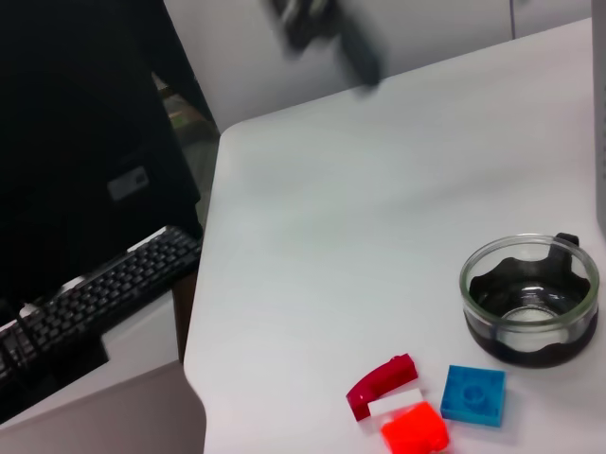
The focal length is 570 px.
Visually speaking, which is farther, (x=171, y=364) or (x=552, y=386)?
(x=171, y=364)

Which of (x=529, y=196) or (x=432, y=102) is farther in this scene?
(x=432, y=102)

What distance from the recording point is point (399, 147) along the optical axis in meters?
0.573

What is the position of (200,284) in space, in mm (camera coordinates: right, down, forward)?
(-94, 47, 499)

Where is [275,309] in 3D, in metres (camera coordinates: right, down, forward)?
(-0.026, 0.062, 0.444)

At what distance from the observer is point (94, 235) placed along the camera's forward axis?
29.72 inches

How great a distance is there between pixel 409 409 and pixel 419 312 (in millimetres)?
85

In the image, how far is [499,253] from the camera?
367 millimetres

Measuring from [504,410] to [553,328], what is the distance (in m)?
0.056

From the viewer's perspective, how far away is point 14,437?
74.0cm

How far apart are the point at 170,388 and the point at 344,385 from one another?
0.448 metres

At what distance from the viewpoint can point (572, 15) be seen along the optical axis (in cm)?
68.2

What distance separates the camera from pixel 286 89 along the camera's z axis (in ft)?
2.473

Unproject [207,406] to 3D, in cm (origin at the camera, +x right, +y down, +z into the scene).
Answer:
(-6.8, 12.0, 39.0)

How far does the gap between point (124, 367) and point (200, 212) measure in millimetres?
259

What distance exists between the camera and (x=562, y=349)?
0.319 m

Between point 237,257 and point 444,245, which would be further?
point 237,257

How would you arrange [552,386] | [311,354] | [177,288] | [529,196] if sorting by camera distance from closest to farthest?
[552,386]
[311,354]
[529,196]
[177,288]

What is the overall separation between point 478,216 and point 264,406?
0.222 meters

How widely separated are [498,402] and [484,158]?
0.851 feet

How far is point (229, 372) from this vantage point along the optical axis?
1.339ft

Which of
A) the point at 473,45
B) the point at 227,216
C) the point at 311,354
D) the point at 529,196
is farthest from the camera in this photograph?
the point at 473,45

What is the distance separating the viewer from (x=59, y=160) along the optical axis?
676mm
